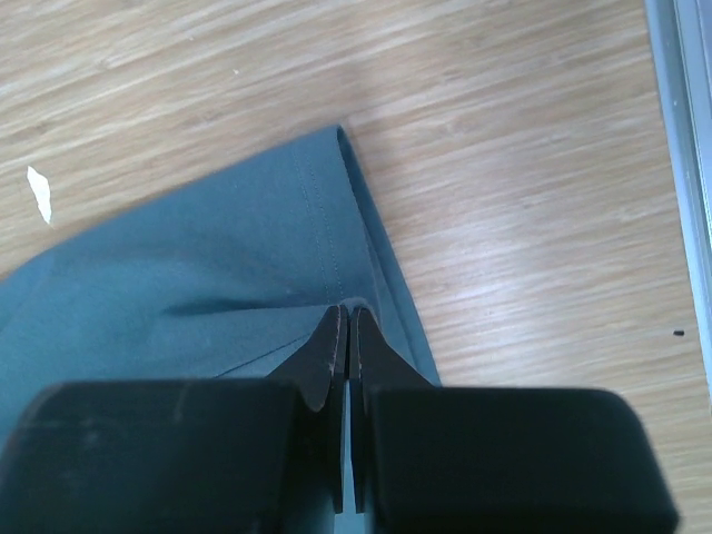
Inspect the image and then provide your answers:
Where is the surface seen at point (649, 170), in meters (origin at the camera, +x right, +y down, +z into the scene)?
(0.129, -0.042, 0.191)

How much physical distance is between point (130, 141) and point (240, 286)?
93mm

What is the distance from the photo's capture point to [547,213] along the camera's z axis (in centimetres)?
19.9

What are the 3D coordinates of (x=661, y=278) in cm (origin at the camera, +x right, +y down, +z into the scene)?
(14.0, 0.6, 19.9)

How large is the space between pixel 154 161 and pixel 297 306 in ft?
0.338

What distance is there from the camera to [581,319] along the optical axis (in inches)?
8.12

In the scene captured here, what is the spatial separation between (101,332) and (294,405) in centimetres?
22.0

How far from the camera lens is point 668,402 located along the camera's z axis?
20.9 centimetres

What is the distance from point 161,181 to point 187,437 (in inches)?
8.39

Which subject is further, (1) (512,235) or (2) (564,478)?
(1) (512,235)

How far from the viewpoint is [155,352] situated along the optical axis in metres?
0.221

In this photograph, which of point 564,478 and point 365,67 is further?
point 365,67

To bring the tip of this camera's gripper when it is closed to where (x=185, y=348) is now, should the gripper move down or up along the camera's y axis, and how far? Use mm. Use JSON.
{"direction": "down", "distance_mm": 23}

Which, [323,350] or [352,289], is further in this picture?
[352,289]

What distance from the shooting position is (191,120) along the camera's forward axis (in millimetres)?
211

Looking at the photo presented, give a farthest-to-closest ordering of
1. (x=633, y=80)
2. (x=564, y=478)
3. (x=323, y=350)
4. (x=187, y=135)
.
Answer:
1. (x=187, y=135)
2. (x=633, y=80)
3. (x=323, y=350)
4. (x=564, y=478)

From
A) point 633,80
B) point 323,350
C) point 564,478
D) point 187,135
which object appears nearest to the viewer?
point 564,478

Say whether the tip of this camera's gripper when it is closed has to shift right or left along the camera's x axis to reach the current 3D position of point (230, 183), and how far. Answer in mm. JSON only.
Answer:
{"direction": "left", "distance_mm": 57}

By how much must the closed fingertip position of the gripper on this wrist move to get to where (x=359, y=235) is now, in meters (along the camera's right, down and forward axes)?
(0.004, -0.032, 0.048)

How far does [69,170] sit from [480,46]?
21.2cm

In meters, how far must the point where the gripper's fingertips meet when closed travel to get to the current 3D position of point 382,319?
0.060

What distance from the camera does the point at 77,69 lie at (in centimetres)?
21.3

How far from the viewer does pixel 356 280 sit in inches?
7.93

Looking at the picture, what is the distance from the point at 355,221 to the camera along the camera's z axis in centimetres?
19.6

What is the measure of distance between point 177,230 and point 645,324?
227 millimetres

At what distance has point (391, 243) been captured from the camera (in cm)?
21.0

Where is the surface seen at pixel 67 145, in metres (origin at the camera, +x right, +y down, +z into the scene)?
(-0.149, -0.062, 0.221)
